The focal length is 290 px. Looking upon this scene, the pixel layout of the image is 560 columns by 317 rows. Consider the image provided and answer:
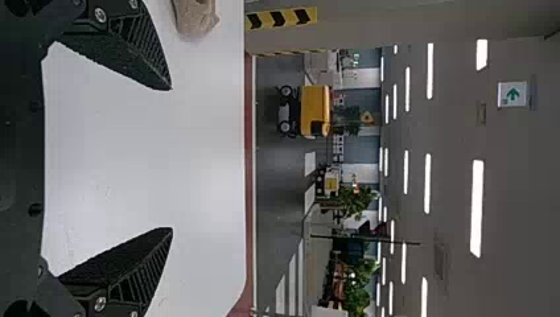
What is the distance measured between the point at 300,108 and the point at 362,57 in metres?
8.910

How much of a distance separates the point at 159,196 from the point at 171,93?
0.145 metres

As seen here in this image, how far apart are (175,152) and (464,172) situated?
4797 millimetres

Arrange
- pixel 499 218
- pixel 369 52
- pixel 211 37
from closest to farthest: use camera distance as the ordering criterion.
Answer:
1. pixel 211 37
2. pixel 499 218
3. pixel 369 52

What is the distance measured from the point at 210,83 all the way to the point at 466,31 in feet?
8.685

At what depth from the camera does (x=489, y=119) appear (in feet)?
11.358

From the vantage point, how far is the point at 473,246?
12.329ft

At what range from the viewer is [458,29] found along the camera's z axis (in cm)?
234.9

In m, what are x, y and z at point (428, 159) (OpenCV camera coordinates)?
(3.113, 0.040, 6.162)

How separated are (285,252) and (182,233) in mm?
4640

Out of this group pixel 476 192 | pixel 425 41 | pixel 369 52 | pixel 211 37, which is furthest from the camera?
pixel 369 52

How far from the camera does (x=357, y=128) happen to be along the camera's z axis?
1231.9cm

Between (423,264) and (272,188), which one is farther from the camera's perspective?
(423,264)

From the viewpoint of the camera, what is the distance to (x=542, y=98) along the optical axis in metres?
2.505

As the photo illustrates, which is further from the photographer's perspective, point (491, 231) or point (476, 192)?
point (476, 192)

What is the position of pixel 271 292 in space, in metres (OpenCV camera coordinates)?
(-0.178, 1.875, 3.959)

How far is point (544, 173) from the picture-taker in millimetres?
2462

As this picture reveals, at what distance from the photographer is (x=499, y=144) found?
3.212 m

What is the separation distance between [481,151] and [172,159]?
4230 millimetres

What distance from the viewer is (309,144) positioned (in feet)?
24.615

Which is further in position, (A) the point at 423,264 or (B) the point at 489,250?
(A) the point at 423,264

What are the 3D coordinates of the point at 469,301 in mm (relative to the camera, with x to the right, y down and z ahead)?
(2588, 2020, 3968)

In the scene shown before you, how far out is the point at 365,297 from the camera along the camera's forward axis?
392.73 inches
